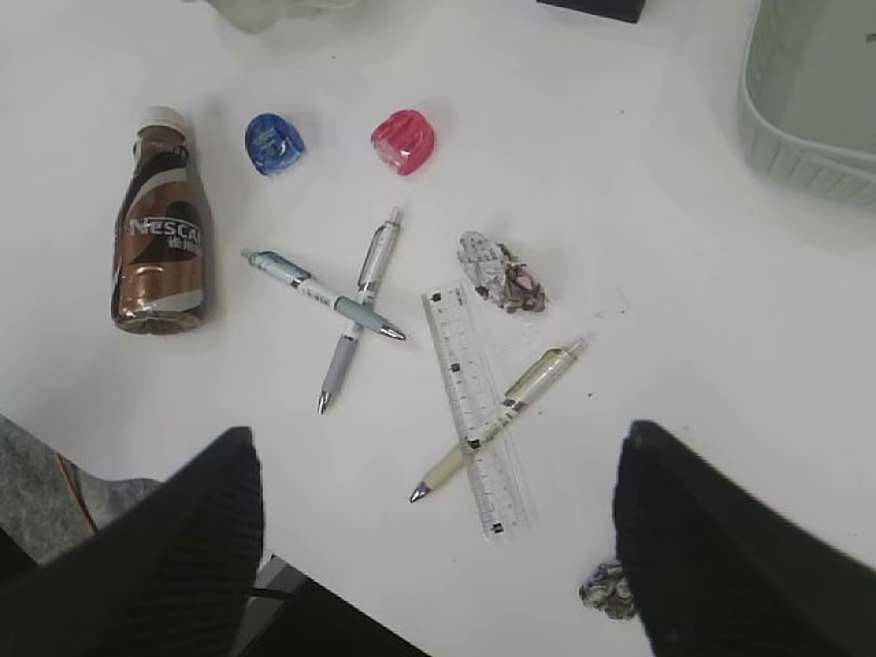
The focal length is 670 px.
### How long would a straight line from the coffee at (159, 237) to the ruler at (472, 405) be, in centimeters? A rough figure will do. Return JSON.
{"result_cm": 24}

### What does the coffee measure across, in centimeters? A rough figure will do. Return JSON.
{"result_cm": 7}

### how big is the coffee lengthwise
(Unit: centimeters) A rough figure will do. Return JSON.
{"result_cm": 17}

